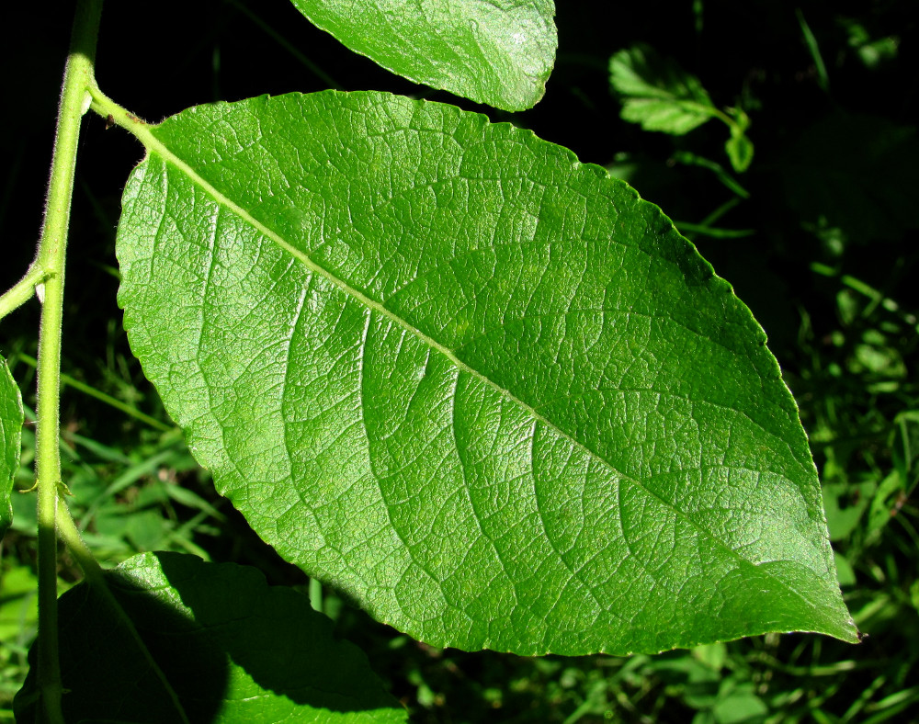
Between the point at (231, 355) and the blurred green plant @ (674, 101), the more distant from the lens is the blurred green plant @ (674, 101).
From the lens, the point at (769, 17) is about 9 inches away.
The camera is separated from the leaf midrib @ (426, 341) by 6 inches.
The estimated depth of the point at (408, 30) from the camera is 6 inches.
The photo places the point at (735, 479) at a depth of 6 inches.
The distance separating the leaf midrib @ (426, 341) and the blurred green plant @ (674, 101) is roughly 4 inches.
